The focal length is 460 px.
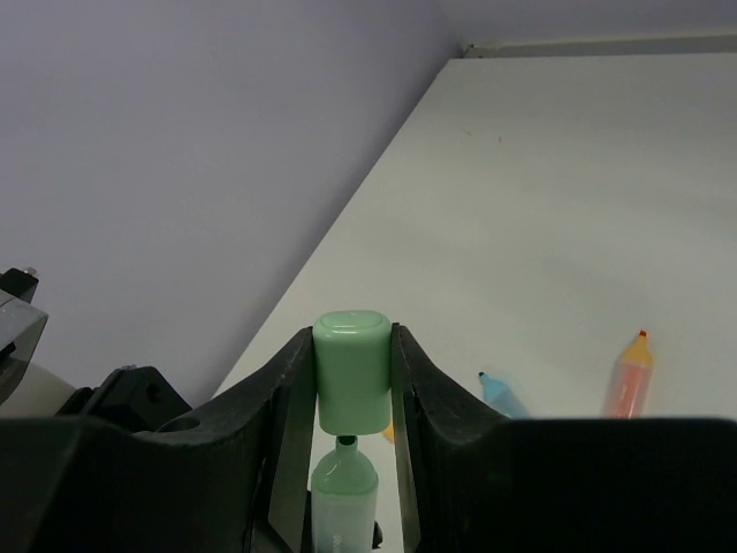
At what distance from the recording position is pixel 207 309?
613 mm

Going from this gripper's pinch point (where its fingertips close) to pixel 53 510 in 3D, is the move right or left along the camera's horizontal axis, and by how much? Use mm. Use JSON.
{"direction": "left", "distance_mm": 17}

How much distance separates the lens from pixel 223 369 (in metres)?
0.657

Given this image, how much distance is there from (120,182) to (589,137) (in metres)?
0.515

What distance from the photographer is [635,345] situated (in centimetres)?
35.0

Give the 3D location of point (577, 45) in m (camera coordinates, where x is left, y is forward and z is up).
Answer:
(-0.266, 0.579, 0.301)

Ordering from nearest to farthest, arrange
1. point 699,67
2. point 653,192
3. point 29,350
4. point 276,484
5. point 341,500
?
point 276,484 → point 29,350 → point 341,500 → point 653,192 → point 699,67

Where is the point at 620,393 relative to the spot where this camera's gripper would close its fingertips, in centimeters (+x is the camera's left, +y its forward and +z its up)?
(-19.1, 18.7, -6.5)

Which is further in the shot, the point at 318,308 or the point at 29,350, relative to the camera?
the point at 318,308

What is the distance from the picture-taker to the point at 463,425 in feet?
0.241

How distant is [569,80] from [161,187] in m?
0.501

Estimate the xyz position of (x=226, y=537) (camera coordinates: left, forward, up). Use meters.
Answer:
(0.020, 0.062, -0.035)

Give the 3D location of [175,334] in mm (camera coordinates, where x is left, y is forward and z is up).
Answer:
(257, 597, -72)

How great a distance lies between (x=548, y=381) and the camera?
38.3 cm

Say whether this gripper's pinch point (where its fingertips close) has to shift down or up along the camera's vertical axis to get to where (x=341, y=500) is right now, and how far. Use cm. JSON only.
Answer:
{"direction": "down", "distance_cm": 6.2}

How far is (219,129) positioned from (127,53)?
0.391 ft

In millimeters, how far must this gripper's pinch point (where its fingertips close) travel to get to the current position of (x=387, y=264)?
412

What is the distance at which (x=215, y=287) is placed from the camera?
2.001 feet

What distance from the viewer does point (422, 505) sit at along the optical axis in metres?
0.061

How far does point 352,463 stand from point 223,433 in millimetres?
105

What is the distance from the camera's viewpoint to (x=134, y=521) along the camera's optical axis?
0.040 m

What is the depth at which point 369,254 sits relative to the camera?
0.588 m

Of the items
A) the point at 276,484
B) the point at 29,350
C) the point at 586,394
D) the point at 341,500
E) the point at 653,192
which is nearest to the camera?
the point at 276,484

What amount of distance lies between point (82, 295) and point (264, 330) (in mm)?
222

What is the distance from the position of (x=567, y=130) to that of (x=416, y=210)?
194 millimetres

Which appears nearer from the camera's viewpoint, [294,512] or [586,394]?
[294,512]

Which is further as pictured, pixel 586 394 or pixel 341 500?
pixel 586 394
